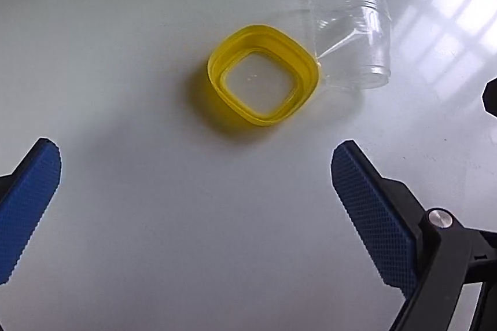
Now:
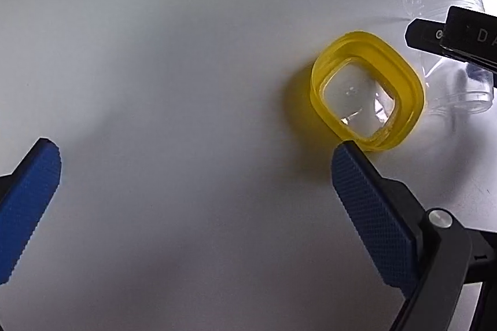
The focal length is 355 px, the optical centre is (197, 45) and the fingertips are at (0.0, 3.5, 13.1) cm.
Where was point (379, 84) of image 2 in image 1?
[280, 69]
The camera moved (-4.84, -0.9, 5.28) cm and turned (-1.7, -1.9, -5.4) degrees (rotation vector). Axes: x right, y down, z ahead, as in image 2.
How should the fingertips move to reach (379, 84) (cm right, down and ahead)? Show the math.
Match in image 1: (280, 69)
Lens distortion: too large to triangulate
Estimated depth ≈ 21.1 cm
Right of the camera ≈ 12.0 cm
Down from the camera ≈ 2.6 cm
From the fingertips = (right, down, depth) − fingertips = (12.0, 2.6, 21.1) − (0.0, 3.5, 13.1) = (12.0, -0.9, 8.0) cm
Between the fingers? no
